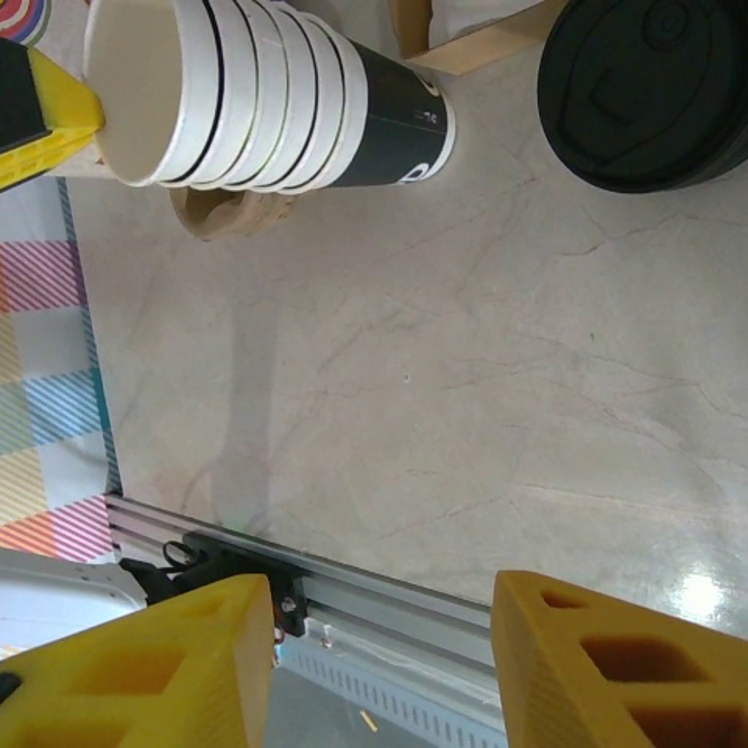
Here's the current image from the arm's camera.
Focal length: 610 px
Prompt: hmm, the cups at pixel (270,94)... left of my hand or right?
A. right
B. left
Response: B.

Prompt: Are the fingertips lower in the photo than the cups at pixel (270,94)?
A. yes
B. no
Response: A.

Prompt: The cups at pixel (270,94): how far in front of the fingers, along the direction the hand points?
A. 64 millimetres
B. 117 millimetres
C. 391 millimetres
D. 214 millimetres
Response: D.

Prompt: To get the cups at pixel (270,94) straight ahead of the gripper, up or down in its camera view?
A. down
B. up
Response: B.

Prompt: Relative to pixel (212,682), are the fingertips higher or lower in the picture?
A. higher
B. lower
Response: A.

